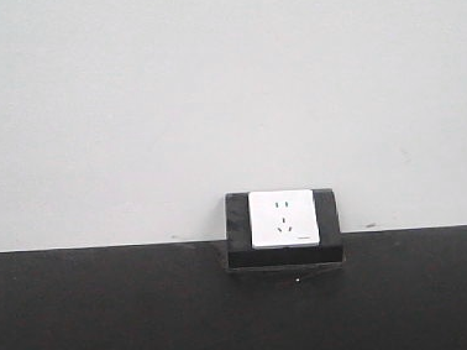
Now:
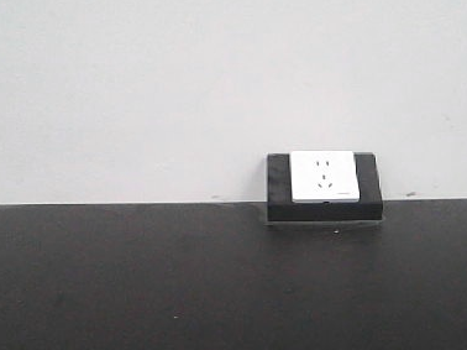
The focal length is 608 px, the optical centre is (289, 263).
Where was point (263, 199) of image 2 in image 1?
[224, 238]
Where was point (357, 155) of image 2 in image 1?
[316, 193]
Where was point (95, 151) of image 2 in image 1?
[47, 196]
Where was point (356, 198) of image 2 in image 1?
[316, 242]
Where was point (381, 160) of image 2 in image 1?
[340, 194]
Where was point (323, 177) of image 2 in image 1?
[282, 220]
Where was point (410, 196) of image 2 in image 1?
[370, 227]
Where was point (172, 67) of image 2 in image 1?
[123, 111]
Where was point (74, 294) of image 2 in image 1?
out of view
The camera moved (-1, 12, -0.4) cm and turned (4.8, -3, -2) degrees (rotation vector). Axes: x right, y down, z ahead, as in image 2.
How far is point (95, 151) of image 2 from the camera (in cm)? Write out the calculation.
In image 1: (47, 196)
Lens distortion: small
With the camera's turn undone = (47, 196) rotated by (-4.8, 3, 2) degrees = (86, 240)
Disparity in y = 240 − 151 = 89 px
Pixels from centre = 240 − 263 = -23 px
Depth = (focal length × move down − pixels from centre × move ahead) / disparity = (608 × 12 − (-23) × (-0.4)) / 89 = (7296 − 9.2) / 89 = 7286.8 / 89 = 81.9 cm
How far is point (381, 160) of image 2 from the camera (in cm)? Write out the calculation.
In image 1: (340, 194)
Lens distortion: small
With the camera's turn undone = (340, 194) rotated by (-4.8, 3, 2) degrees = (373, 247)
Disparity in y = 247 − 160 = 87 px
Pixels from centre = 247 − 263 = -16 px
Depth = (focal length × move down − pixels from centre × move ahead) / disparity = (608 × 12 − (-16) × (-0.4)) / 87 = (7296 − 6.4) / 87 = 7289.6 / 87 = 83.8 cm
